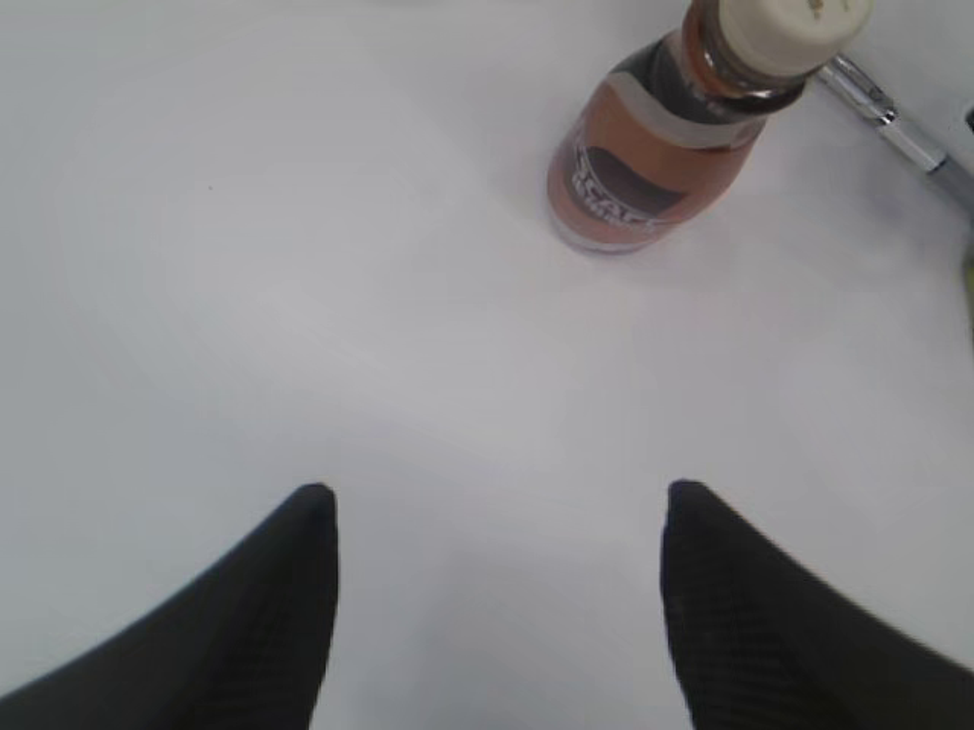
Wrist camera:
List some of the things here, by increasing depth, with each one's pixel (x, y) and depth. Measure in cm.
1. brown bottle: [665, 134], 21.9 cm
2. silver pen: [842, 76], 34.4 cm

